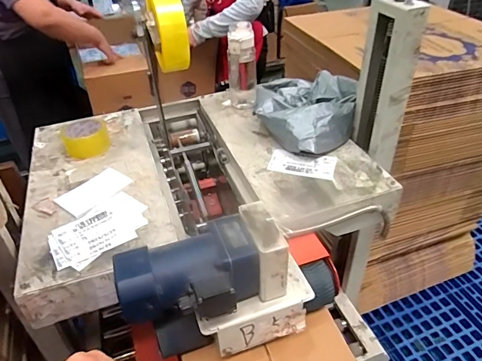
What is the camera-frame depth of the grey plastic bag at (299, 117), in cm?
89.6
